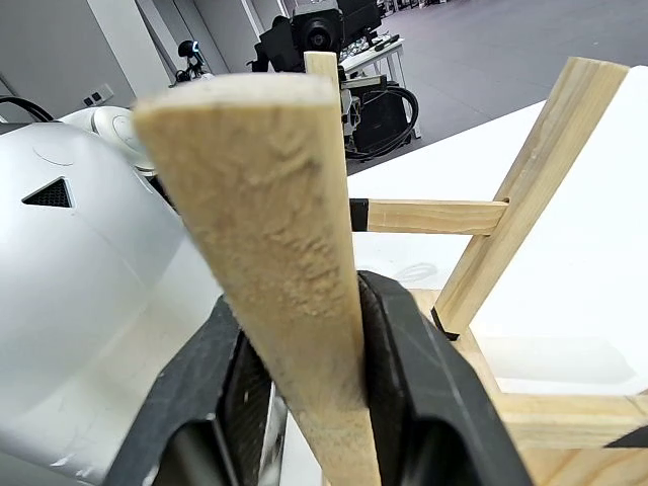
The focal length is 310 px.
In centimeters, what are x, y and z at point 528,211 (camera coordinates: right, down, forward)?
(12.0, -3.0, 17.9)

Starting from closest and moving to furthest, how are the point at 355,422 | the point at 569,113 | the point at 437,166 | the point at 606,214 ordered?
the point at 355,422
the point at 569,113
the point at 606,214
the point at 437,166

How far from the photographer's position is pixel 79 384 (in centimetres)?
14.9

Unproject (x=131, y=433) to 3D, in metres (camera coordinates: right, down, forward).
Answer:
(-0.033, 0.030, 0.055)

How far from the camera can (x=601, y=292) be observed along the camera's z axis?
27.8cm

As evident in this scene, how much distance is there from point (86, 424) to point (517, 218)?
0.26m

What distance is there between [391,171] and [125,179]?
1.724 ft

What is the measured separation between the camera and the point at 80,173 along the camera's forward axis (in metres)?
0.19

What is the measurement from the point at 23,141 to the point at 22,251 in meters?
0.08

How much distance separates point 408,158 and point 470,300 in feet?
1.63

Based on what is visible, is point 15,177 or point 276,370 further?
point 15,177

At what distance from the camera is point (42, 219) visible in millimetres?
156

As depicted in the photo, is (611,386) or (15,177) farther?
(611,386)

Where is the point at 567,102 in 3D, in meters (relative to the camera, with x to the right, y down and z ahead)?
(0.123, -0.080, 0.153)

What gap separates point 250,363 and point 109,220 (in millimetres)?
171

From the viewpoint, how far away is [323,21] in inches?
9.54

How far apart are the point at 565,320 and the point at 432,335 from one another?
0.29m

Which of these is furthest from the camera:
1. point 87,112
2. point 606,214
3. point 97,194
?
point 606,214

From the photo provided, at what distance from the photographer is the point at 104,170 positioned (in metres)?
0.20

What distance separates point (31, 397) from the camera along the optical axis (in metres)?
0.14

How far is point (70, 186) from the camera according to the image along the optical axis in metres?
0.18

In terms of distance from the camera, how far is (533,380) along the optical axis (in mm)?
250

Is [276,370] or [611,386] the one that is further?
[611,386]
